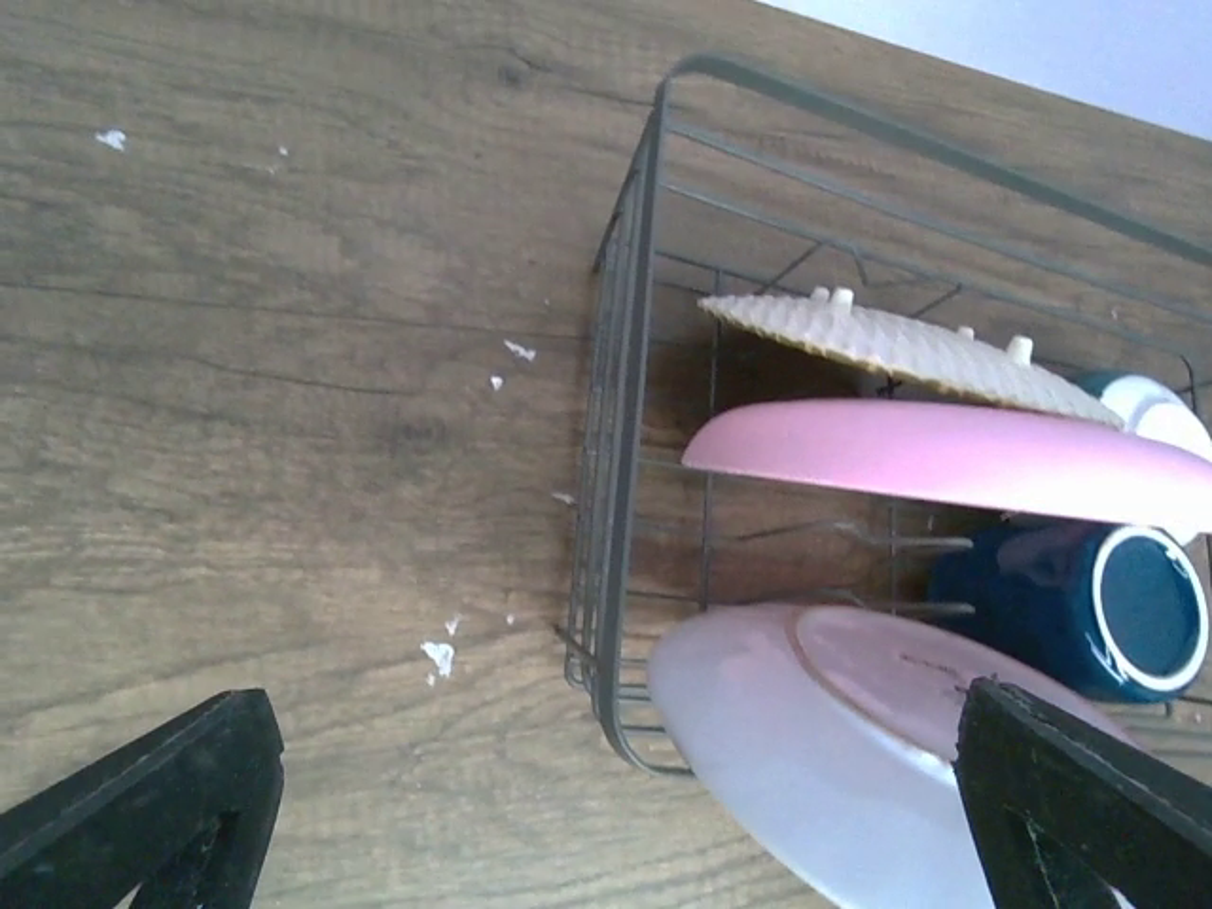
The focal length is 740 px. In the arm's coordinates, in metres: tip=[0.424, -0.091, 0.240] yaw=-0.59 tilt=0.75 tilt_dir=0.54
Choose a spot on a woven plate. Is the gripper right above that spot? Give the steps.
Woven plate: at (906, 349)
Spot straight below the gripper: (414, 667)
Error right in the image ≈ 0.152 m
Error up in the image ≈ 0.111 m
Image right, in the arm's axes = (cos(yaw), sin(yaw)) = (cos(-0.59), sin(-0.59)) = (0.831, -0.556)
Image up, in the arm's axes = (-sin(yaw), cos(yaw)) = (0.556, 0.831)
Move = error right · image right + error up · image up = 0.152 · (0.831, -0.556) + 0.111 · (0.556, 0.831) = (0.188, 0.008) m
Target = tip + move = (0.424, -0.091) + (0.188, 0.008) = (0.612, -0.083) m
Length of the move = √(0.188² + 0.008²) = 0.188 m
Lined up (within 0.02 m)? 0.188 ≥ 0.02, so no
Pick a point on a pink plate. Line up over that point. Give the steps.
Pink plate: at (995, 459)
Spot straight below the gripper: (414, 667)
Error right in the image ≈ 0.131 m
Error up in the image ≈ 0.058 m
Image right, in the arm's axes = (cos(yaw), sin(yaw)) = (cos(-0.59), sin(-0.59)) = (0.831, -0.556)
Image up, in the arm's axes = (-sin(yaw), cos(yaw)) = (0.556, 0.831)
Move = error right · image right + error up · image up = 0.131 · (0.831, -0.556) + 0.058 · (0.556, 0.831) = (0.141, -0.025) m
Target = tip + move = (0.424, -0.091) + (0.141, -0.025) = (0.565, -0.116) m
Length of the move = √(0.141² + (-0.025)²) = 0.143 m
Lined up before moving (within 0.02 m)? 0.143 ≥ 0.02, so no
